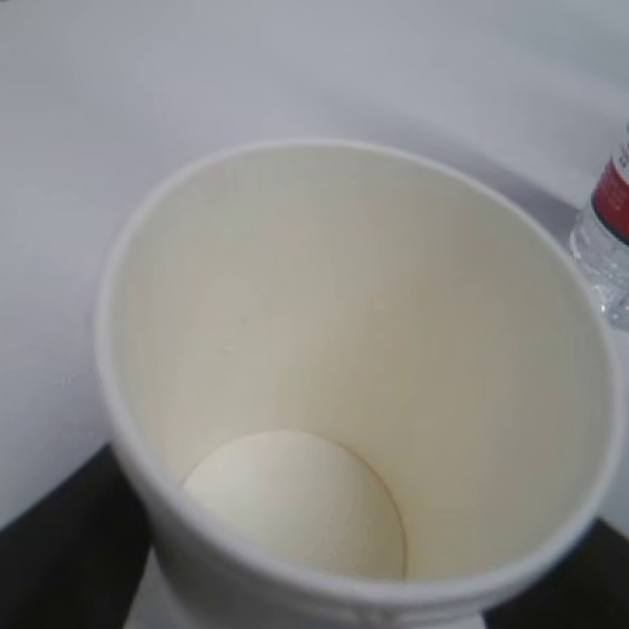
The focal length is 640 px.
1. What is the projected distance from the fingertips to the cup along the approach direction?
24 millimetres.
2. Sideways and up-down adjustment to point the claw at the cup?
Right by 9 millimetres, then up by 9 millimetres.
